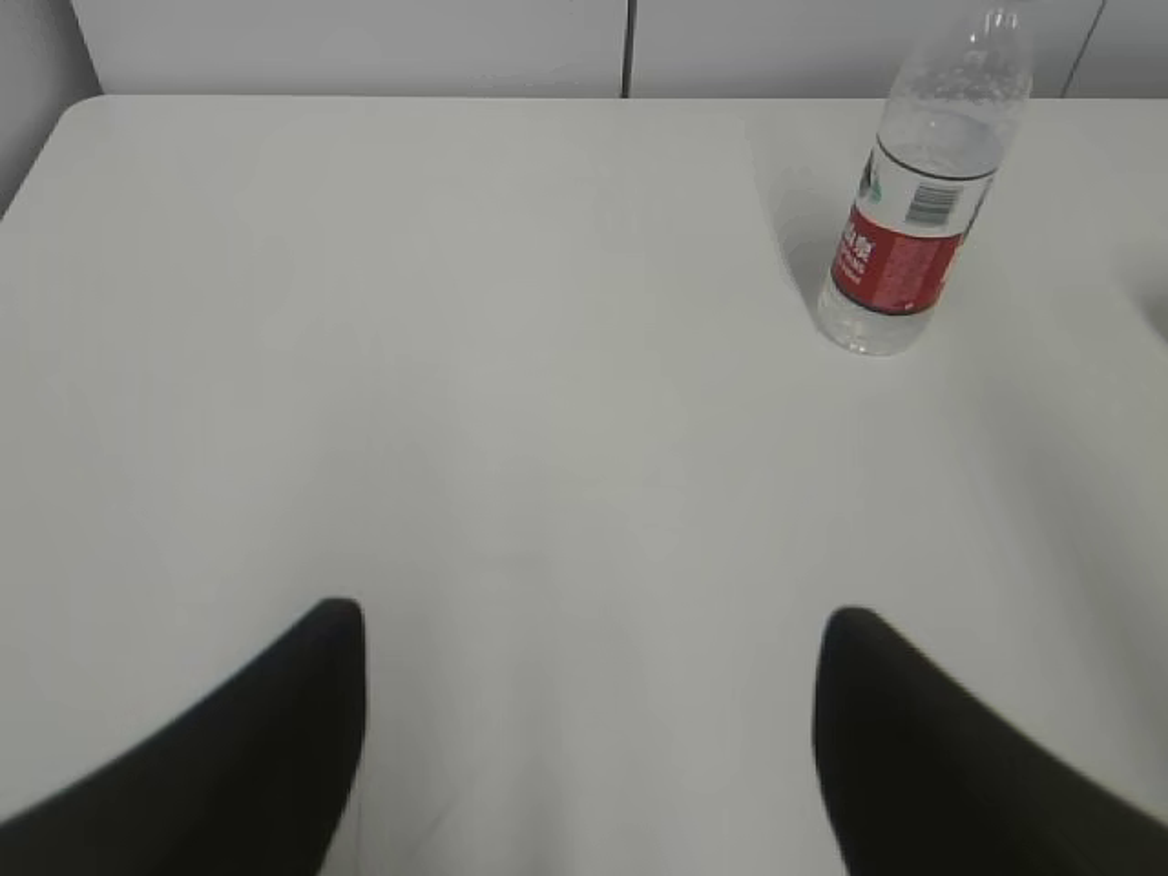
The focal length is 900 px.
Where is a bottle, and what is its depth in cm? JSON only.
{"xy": [959, 95], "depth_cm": 41.2}
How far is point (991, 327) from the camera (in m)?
0.534
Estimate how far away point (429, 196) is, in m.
0.601
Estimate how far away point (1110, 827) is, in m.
0.072
